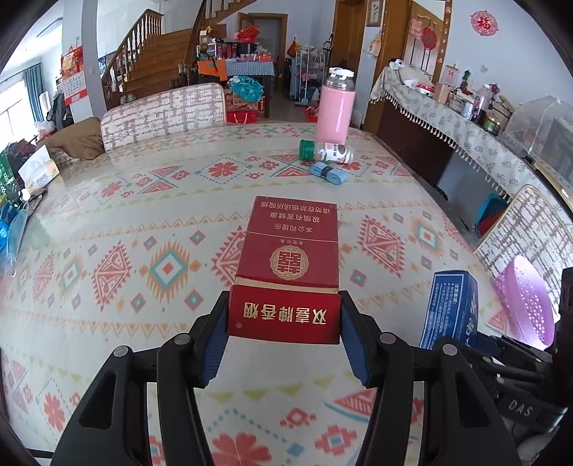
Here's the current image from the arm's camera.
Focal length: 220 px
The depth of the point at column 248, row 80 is 75 in.
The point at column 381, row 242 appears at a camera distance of 11 in.
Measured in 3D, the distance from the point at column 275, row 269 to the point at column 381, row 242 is 9 in.
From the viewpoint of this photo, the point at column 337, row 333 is 4 in away.
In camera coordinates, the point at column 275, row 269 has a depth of 4 in.
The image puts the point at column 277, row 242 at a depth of 5 in.
